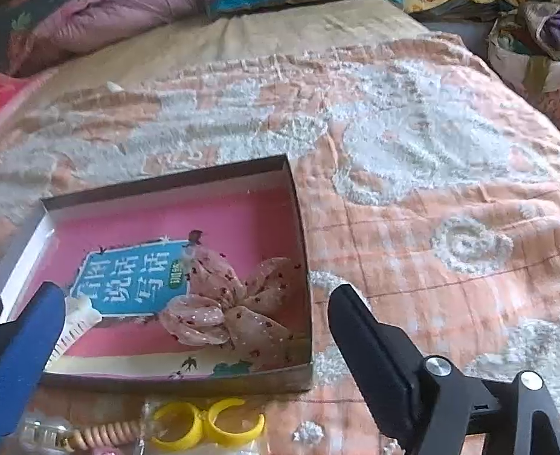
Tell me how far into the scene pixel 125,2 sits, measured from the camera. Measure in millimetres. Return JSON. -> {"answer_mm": 1057}
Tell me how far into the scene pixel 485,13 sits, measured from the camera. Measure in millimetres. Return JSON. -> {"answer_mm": 1223}
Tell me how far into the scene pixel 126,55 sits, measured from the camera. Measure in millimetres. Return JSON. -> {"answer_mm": 966}
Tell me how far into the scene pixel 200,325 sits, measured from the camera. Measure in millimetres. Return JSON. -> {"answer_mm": 241}
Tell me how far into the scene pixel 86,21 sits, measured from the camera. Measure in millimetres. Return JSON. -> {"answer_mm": 1034}
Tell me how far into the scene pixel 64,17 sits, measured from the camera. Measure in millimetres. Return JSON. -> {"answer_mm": 995}
